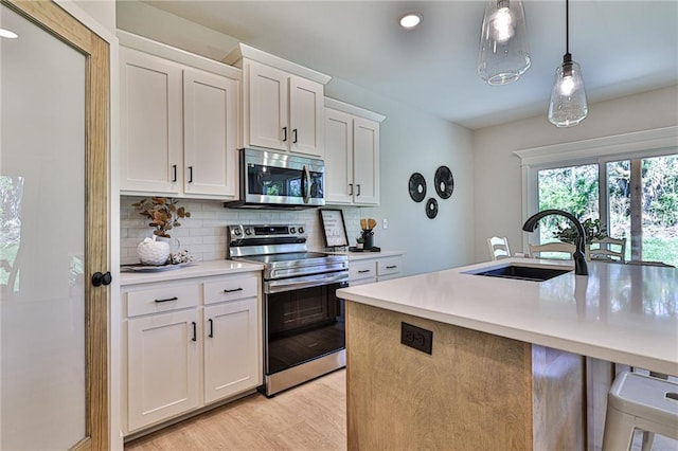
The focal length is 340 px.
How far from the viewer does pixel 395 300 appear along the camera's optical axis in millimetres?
1139

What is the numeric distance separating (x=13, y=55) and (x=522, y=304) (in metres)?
1.95

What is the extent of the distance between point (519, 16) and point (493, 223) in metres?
4.16

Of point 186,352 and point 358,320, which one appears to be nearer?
point 358,320

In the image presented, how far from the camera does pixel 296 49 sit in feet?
9.74

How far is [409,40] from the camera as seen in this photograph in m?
2.84

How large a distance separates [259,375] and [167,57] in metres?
2.17

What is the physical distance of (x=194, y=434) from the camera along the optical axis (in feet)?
6.39

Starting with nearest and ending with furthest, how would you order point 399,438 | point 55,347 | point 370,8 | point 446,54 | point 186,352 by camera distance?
point 399,438 < point 55,347 < point 186,352 < point 370,8 < point 446,54

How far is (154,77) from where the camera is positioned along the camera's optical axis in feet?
6.98

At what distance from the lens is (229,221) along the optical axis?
2.75 m

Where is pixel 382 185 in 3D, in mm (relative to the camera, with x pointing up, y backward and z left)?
(472, -4051, -523)

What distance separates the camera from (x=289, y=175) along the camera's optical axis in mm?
2744

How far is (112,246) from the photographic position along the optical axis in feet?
5.45

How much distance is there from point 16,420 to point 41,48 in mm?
1422

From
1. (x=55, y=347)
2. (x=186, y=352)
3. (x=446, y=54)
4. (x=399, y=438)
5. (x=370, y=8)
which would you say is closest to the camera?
(x=399, y=438)

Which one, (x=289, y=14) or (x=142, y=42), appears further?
(x=289, y=14)

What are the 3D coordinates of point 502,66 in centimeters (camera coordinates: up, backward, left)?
(79, -170, -82)

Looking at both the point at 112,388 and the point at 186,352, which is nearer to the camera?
the point at 112,388

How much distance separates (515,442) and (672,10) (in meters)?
3.30

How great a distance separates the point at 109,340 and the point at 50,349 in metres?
0.27

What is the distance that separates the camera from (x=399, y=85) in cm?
379

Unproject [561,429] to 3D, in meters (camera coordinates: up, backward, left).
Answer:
(-0.62, -1.04, -0.68)
